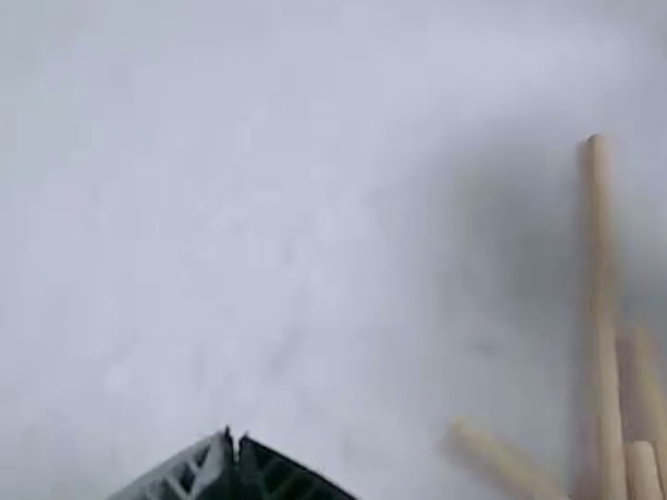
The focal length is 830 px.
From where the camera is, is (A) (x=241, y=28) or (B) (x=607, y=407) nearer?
(B) (x=607, y=407)

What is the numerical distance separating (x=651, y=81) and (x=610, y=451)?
0.363 ft

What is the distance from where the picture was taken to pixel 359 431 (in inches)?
7.83

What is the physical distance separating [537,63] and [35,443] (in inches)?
6.97

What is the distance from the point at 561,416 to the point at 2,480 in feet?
0.446

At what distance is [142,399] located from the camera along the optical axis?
208mm

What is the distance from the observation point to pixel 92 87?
0.269 m

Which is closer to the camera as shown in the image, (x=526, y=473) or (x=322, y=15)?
(x=526, y=473)

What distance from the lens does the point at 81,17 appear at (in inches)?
11.41

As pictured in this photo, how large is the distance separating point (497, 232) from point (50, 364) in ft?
0.404

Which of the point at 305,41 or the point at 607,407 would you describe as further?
the point at 305,41

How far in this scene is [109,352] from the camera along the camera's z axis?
215 millimetres

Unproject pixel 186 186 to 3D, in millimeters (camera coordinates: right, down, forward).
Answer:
(-43, -19, 242)

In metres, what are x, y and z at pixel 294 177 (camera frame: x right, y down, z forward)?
(-0.011, -0.021, 0.240)

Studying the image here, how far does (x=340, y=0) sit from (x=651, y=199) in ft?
0.390

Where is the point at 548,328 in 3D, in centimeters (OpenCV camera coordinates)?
(5.2, 1.9, 20.9)

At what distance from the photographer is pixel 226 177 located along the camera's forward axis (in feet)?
0.796

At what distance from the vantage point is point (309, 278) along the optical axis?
222mm

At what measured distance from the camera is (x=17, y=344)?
8.62 inches

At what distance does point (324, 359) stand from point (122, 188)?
8.3cm

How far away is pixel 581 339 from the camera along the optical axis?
0.676ft
